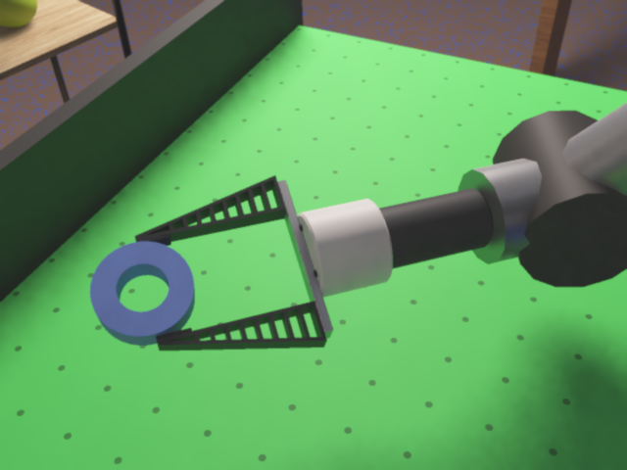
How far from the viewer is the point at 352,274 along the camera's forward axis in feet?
1.466

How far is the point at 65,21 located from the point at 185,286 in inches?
29.19

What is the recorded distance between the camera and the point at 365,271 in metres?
0.449

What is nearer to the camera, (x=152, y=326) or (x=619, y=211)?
(x=152, y=326)

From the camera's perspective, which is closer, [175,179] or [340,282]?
[340,282]

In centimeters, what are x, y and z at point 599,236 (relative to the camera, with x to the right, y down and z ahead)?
(19.2, 0.1, 47.0)

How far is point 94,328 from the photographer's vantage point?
0.574 m

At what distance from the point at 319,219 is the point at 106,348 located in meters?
0.227

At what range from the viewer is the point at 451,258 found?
2.044 ft

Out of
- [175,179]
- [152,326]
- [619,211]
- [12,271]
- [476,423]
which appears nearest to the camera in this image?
[152,326]

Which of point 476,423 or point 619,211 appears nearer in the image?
point 619,211

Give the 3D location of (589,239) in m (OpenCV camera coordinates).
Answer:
(0.186, 0.003, 0.472)

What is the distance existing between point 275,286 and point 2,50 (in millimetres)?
614

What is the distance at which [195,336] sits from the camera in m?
0.426

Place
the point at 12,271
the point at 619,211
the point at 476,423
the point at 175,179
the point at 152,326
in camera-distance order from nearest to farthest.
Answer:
the point at 152,326
the point at 619,211
the point at 476,423
the point at 12,271
the point at 175,179

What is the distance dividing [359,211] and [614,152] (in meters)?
0.165

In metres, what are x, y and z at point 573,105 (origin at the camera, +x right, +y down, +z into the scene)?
(0.299, -0.149, 0.801)

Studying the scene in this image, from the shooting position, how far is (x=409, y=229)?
0.459 m

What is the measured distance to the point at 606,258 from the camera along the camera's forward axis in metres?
0.484

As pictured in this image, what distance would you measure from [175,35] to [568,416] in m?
0.516

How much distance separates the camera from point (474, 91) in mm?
829

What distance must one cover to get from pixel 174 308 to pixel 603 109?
58.5cm

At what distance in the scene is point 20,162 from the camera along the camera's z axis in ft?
1.880
